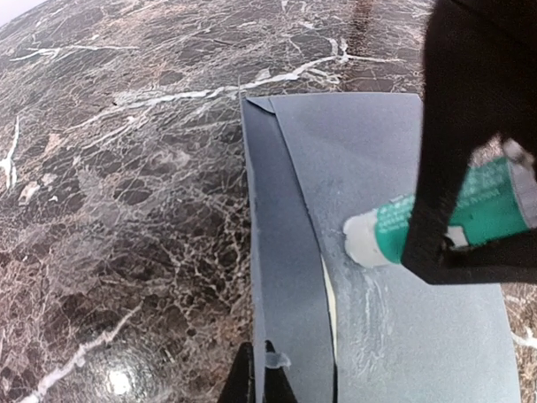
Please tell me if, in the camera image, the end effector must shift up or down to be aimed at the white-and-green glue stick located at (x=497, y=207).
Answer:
up
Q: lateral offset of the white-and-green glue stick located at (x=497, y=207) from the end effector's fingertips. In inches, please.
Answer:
2.2 right
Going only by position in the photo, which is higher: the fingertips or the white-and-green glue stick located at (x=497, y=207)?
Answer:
the white-and-green glue stick located at (x=497, y=207)
